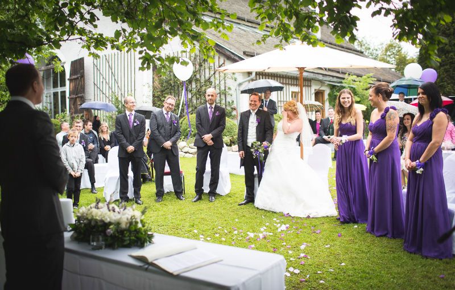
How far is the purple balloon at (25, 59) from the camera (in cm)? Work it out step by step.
Edges: (15, 61), (34, 63)
Actual span ≈ 34.9 cm
Apparent span = sqrt((34 - 15)^2 + (63 - 61)^2) = 19 px
Focal length ≈ 390 px
Depth = focal length * actual span / apparent span = 390 * 34.9 / 19 = 716.4 cm
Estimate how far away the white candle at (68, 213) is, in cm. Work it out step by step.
Edges: (63, 198), (68, 228)
Actual span ≈ 24.4 cm
Apparent span = sqrt((68 - 63)^2 + (228 - 198)^2) = 30 px
Depth = focal length * actual span / apparent span = 390 * 24.4 / 30 = 317.2 cm
